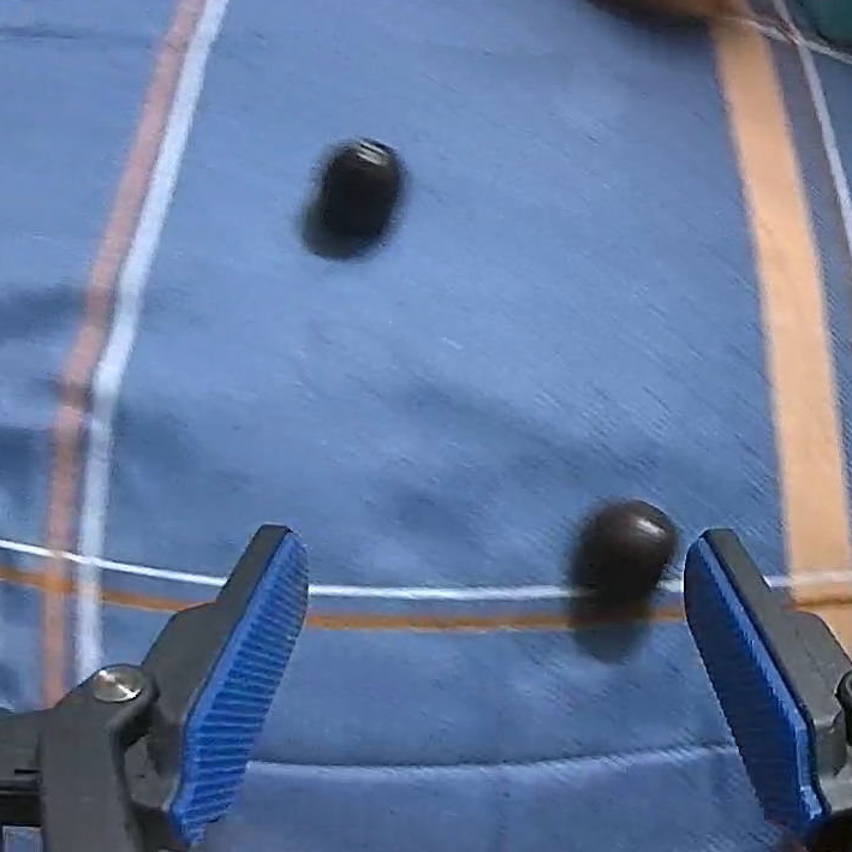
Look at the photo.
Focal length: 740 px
need width of the small dark round fruit located at x=626, y=546
(Unit: centimeters) Number only.
2.3

What depth would a depth sensor at the camera report for the small dark round fruit located at x=626, y=546, in centimeters? Number only.
16.7

